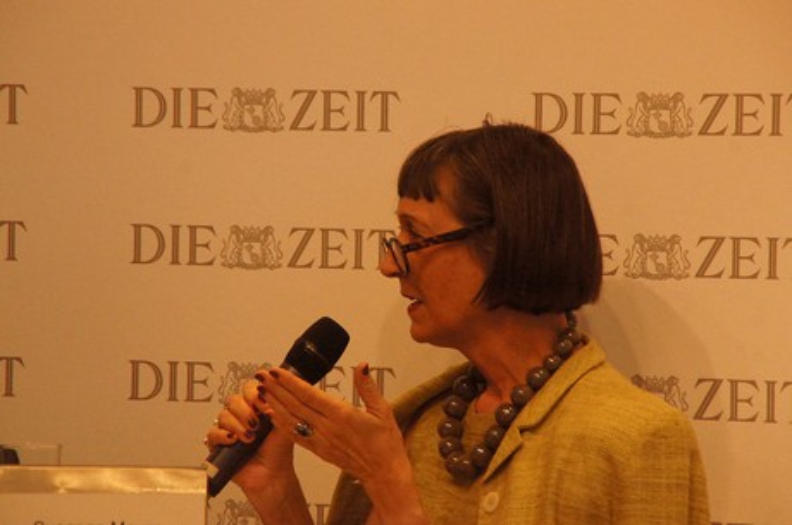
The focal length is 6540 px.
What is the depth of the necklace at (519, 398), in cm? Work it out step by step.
Endpoints: (570, 312), (447, 472)
Real size ≈ 21.8 cm
Size in pixels = √((570 − 447)² + (472 − 312)²) = 202 px
Depth = focal length × real size ÷ size in pixels = 6540 × 21.8 ÷ 202 = 705.8 cm
